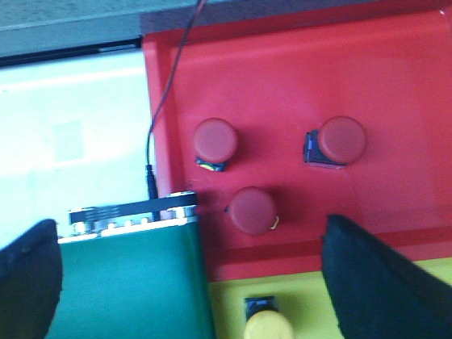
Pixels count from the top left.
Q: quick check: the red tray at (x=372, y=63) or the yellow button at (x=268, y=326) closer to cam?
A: the yellow button
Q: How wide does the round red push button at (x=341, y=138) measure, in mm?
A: approx. 36 mm
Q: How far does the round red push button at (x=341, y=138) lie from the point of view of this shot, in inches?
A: approx. 12.5 in
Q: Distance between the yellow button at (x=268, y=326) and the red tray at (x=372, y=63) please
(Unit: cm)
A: approx. 27.1 cm
